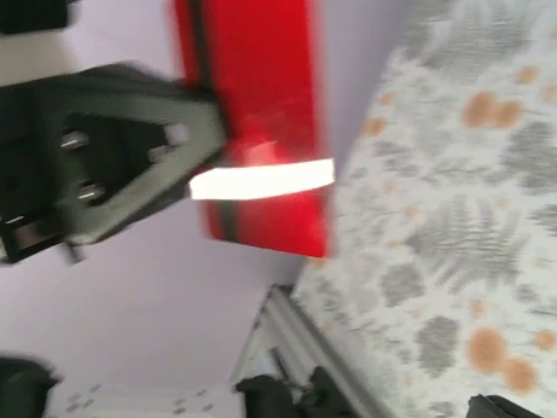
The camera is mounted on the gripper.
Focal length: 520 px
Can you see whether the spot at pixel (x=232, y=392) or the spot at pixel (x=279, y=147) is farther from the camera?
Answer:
The more distant is the spot at pixel (x=232, y=392).
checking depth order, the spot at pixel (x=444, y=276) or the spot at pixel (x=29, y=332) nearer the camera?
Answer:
The closer one is the spot at pixel (x=444, y=276).
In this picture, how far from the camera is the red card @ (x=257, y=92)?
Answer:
That's 16.2 cm.
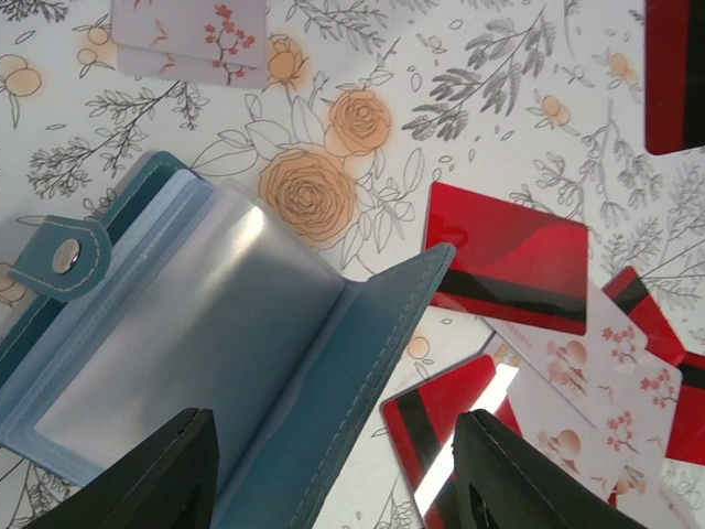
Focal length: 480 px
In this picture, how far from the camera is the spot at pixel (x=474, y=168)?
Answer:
That's 21.6 cm.
